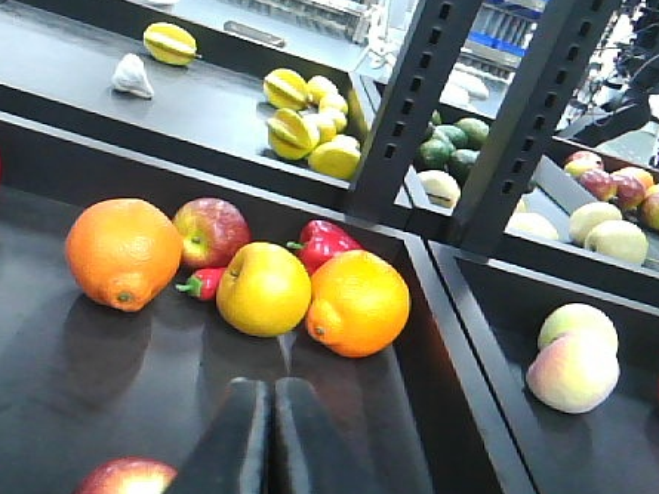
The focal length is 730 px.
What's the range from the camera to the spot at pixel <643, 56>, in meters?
2.527 meters
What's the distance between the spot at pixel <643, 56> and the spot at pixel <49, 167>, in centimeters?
228.4 centimeters
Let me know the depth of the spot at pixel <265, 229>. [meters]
0.790 meters
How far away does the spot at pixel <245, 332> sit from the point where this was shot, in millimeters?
639 millimeters
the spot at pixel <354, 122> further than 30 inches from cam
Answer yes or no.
yes
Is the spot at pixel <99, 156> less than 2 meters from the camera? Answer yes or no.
yes
